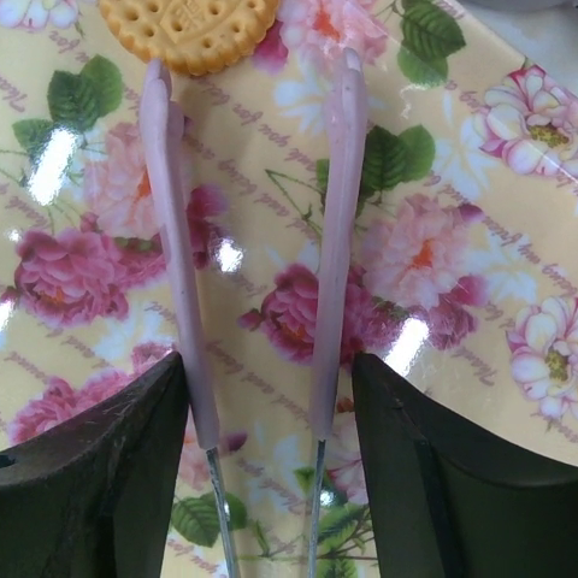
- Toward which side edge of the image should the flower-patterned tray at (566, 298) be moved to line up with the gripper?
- Left
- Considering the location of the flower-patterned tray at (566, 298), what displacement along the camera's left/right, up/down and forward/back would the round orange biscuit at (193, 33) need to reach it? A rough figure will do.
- Right by 11 centimeters, down by 7 centimeters, forward by 2 centimeters
